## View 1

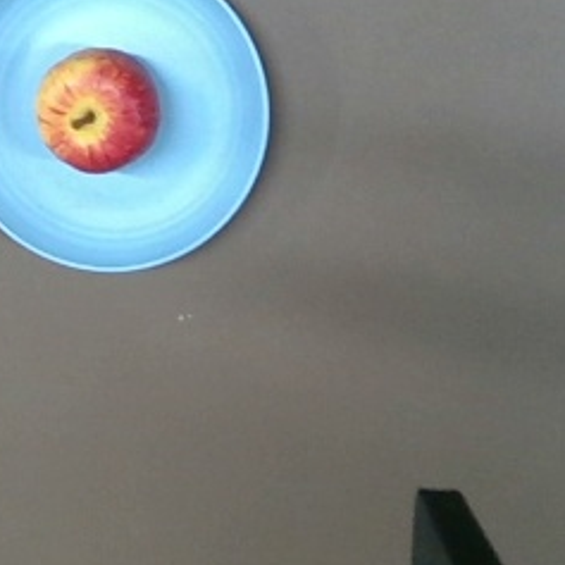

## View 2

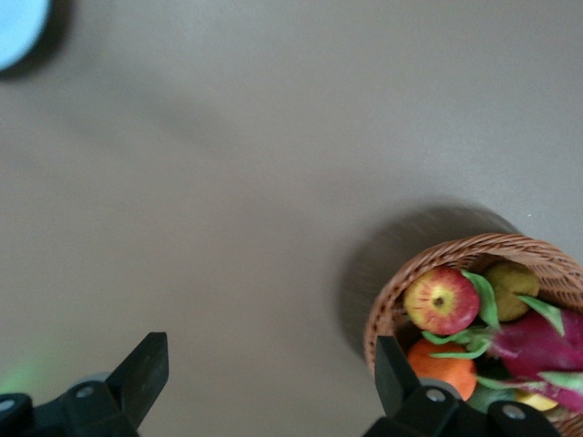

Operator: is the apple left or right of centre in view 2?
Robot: Right
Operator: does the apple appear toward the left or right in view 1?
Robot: Left
